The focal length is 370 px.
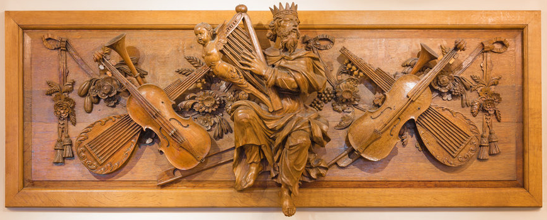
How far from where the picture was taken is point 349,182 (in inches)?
63.0

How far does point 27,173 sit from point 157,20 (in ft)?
2.88

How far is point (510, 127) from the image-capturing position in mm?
1641

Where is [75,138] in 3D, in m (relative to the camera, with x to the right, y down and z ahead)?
(-0.87, 0.12, 1.61)

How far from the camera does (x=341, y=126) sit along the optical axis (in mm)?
1597

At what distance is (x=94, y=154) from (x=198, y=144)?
0.46m

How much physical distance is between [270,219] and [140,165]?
61 centimetres

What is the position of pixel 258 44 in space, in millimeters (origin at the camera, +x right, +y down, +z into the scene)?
(-61, -263, 1494)

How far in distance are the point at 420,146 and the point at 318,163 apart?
1.56ft

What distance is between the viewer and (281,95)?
1.50 m

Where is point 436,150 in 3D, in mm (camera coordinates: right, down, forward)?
(698, 174, 1586)

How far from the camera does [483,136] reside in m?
1.62

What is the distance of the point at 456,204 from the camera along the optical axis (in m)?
1.59

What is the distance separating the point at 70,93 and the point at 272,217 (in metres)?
1.04

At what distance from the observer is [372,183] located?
63.1 inches

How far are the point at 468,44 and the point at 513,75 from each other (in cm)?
24

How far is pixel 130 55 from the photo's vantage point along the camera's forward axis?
1625mm

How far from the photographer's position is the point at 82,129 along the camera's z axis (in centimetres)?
161
